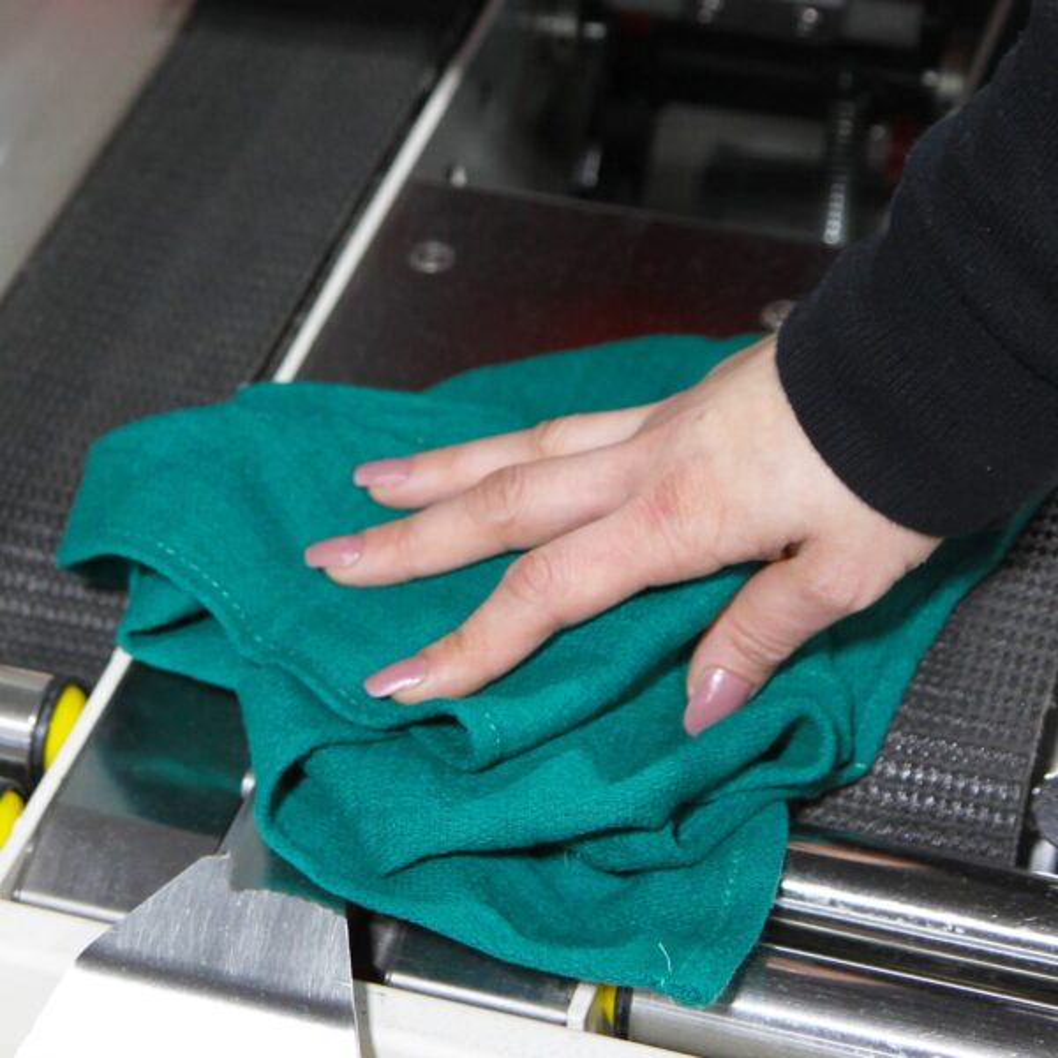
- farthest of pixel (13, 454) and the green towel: Pixel (13, 454)
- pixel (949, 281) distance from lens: 25.2 inches
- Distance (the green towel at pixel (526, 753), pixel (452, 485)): 4.3 inches
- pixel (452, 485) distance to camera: 29.5 inches
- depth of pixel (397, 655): 27.4 inches
